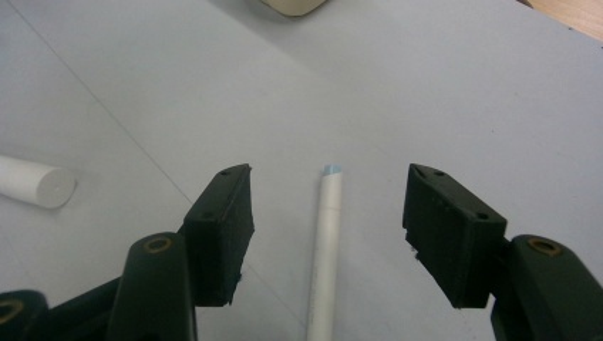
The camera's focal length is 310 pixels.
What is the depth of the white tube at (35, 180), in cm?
17.8
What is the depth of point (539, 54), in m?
0.23
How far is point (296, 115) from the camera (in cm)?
21.5
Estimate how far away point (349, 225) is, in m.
0.18
